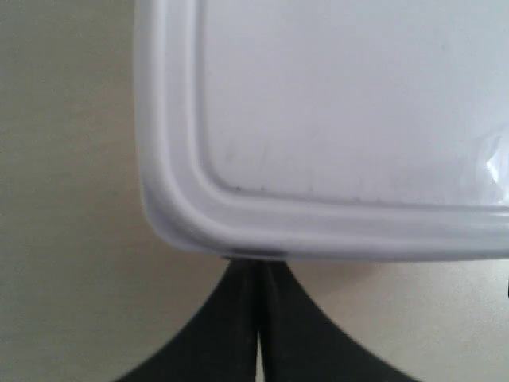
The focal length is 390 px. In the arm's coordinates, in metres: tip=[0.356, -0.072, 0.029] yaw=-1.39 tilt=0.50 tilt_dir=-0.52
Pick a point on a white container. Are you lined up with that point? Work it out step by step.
White container: pixel (343, 103)
Going straight down, the gripper lands at: (219, 251)
Gap right in the picture ≈ 0.057 m
Gap up in the picture ≈ 0.065 m
Picture right, in the arm's axes = (cos(yaw), sin(yaw)) = (cos(-1.39), sin(-1.39)) = (0.180, -0.984)
Picture up, in the arm's axes = (-sin(yaw), cos(yaw)) = (0.984, 0.180)
Move = gap right * picture right + gap up * picture up = 0.057 * (0.180, -0.984) + 0.065 * (0.984, 0.180) = (0.074, -0.044) m
Target = tip + move = (0.356, -0.072) + (0.074, -0.044) = (0.430, -0.116) m
Distance to move = sqrt(0.074^2 + (-0.044)^2) = 0.086 m
Lined up (within 0.02 m)? 0.086 >= 0.02, so no
